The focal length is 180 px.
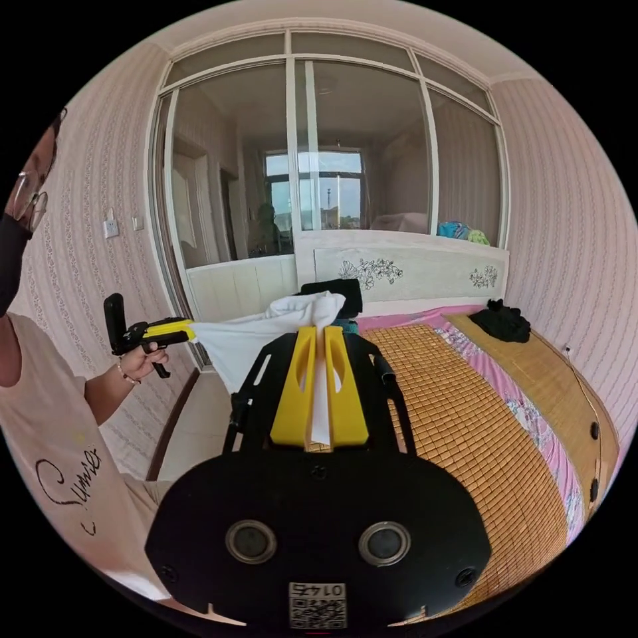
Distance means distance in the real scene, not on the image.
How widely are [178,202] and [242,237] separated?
1.968 ft

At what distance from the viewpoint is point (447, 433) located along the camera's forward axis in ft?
1.695

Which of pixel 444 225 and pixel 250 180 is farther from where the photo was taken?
pixel 444 225

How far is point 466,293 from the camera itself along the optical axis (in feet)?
4.030

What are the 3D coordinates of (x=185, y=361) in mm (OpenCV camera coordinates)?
(-1148, 310, 1332)

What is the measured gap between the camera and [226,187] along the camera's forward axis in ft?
3.115

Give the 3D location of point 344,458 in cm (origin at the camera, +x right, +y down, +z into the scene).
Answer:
(0.7, 4.0, 4.7)

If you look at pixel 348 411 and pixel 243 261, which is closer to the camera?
pixel 348 411

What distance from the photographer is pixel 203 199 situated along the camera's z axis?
3.146 ft

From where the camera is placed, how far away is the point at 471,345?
0.913 meters

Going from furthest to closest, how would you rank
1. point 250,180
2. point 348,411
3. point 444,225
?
point 444,225
point 250,180
point 348,411

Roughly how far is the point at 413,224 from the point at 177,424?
226.1 centimetres

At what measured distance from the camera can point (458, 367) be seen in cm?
78.8

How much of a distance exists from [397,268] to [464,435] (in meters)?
0.997

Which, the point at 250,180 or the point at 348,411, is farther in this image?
the point at 250,180

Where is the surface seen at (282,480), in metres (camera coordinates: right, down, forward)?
(-0.011, 0.044, 0.041)

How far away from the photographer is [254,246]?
45.21 inches

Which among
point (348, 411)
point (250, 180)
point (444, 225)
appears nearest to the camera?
point (348, 411)

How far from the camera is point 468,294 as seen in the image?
1232 mm

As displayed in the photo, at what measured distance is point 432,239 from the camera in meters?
1.047

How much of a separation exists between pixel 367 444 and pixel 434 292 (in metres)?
1.448

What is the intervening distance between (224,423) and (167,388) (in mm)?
504

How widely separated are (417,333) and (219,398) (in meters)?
1.523
